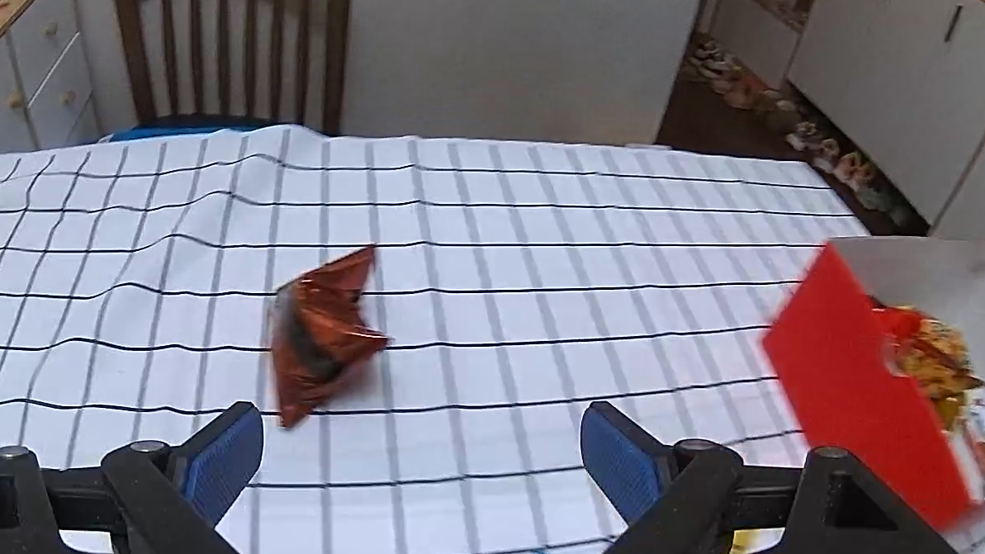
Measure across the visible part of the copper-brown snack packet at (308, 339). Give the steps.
Physical span ≈ 5.9 cm
Opposite edges: (271, 344), (373, 331)
Span in the image = √((373 − 271)² + (344 − 331)²) = 103 px
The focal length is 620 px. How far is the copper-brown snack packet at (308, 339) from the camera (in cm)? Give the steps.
Distance = focal length × physical span / span in the image = 620 × 5.9 / 103 = 35.5 cm
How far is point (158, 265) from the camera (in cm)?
41.0
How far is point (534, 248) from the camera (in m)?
0.472
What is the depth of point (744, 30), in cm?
251.5
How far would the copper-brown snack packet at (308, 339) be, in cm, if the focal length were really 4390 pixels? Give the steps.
Distance = focal length × physical span / span in the image = 4390 × 5.9 / 103 = 251.5 cm
